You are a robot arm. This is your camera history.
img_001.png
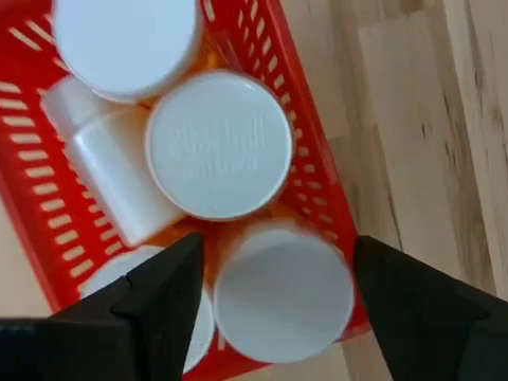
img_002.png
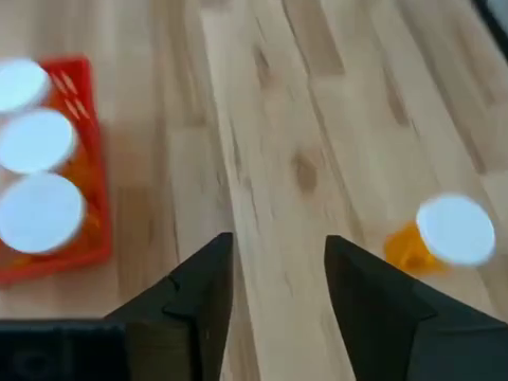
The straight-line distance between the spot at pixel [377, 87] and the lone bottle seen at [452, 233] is 17.4 centimeters.
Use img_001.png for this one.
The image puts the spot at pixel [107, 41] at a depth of 10.3 centimeters.
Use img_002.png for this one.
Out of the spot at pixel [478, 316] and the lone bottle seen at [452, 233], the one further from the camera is the lone bottle seen at [452, 233].
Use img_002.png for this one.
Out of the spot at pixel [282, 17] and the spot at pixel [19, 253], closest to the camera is the spot at pixel [19, 253].
